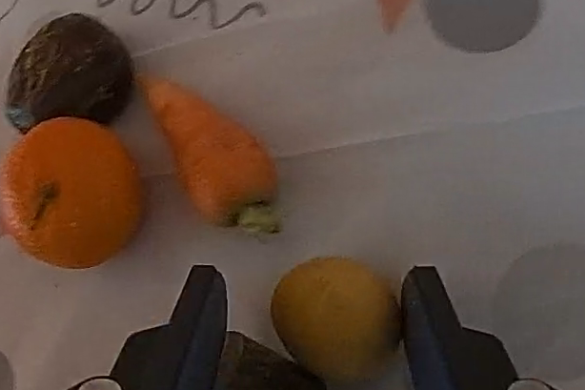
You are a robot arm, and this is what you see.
> Is the carrot too wide for the jaws at an opening of 10 mm?
A: No
B: Yes
B
> Against the yellowish fruit at pixel x=332, y=310, is the carrot down or up in the picture?
A: down
B: up
B
> If the robot picked up the yellowish fruit at pixel x=332, y=310, which way would it have to carry it in the image to reach the dark fruit at pixel x=73, y=69, down or up?
A: down
B: up
B
> Relative to the yellowish fruit at pixel x=332, y=310, is the carrot on the left or the right in the image?
A: right
B: left
B
> Across the image, toward the yellowish fruit at pixel x=332, y=310, which way does the dark fruit at pixel x=73, y=69 need to go? Left or right?
A: right
B: left
A
